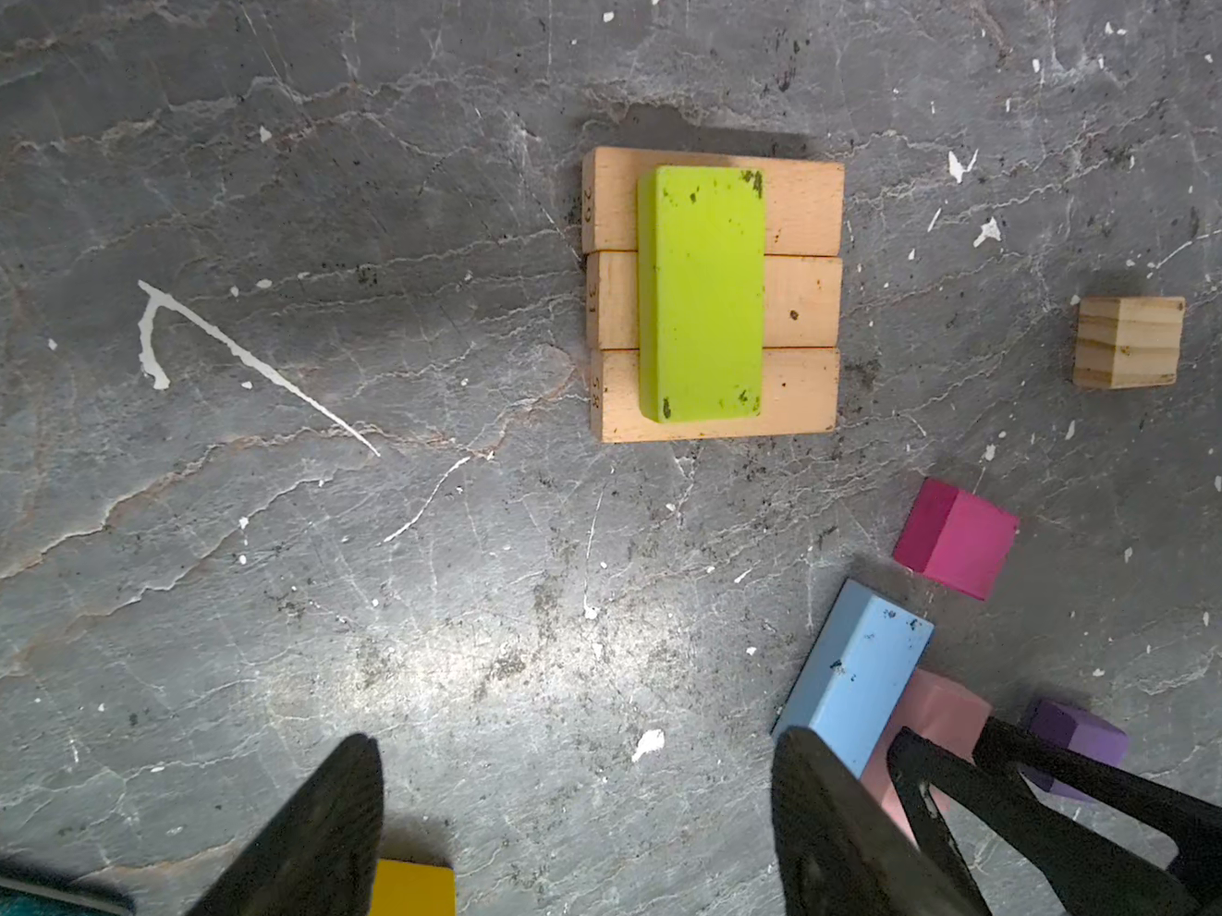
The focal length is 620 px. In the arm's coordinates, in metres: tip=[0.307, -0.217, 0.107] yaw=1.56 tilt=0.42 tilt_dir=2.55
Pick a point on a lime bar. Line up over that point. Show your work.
Lime bar: at (701, 208)
Spot straight below the gripper: (497, 560)
Offset right in the image ≈ 0.049 m
Offset up in the image ≈ 0.093 m
Image right, in the arm's axes = (cos(yaw), sin(yaw)) = (cos(1.56), sin(1.56)) = (0.011, 1.000)
Image up, in the arm's axes = (-sin(yaw), cos(yaw)) = (-1.000, 0.011)
Move = offset right × image right + offset up × image up = 0.049 × (0.011, 1.000) + 0.093 × (-1.000, 0.011) = (-0.092, 0.050) m
Goal = tip + move = (0.307, -0.217) + (-0.092, 0.050) = (0.215, -0.167) m
Distance to move = √((-0.092)² + 0.050²) = 0.105 m
Already lined up (within 0.02 m)? 0.105 ≥ 0.02, so no
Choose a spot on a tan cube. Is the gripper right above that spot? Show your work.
Tan cube: at (1126, 347)
Spot straight below the gripper: (497, 560)
Offset right in the image ≈ 0.216 m
Offset up in the image ≈ 0.058 m
Image right, in the arm's axes = (cos(yaw), sin(yaw)) = (cos(1.56), sin(1.56)) = (0.011, 1.000)
Image up, in the arm's axes = (-sin(yaw), cos(yaw)) = (-1.000, 0.011)
Move = offset right × image right + offset up × image up = 0.216 × (0.011, 1.000) + 0.058 × (-1.000, 0.011) = (-0.056, 0.217) m
Goal = tip + move = (0.307, -0.217) + (-0.056, 0.217) = (0.251, 0.000) m
Distance to move = √((-0.056)² + 0.217²) = 0.224 m
Lined up (within 0.02 m)? 0.224 ≥ 0.02, so no
